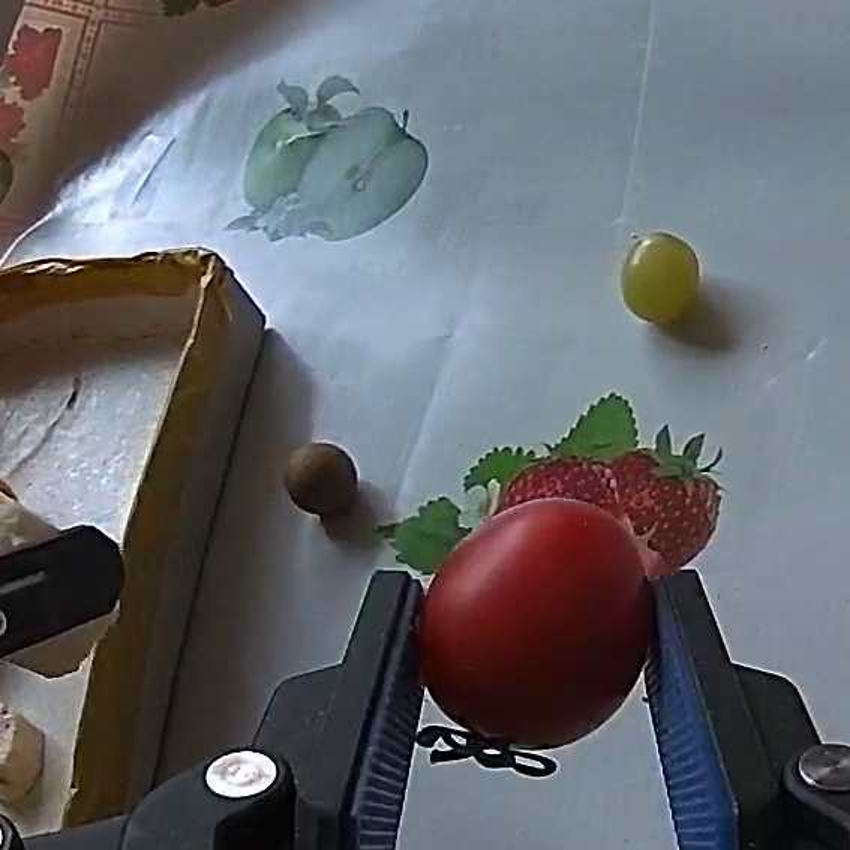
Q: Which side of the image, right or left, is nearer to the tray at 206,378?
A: left
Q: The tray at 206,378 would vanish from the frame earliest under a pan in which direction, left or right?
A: right
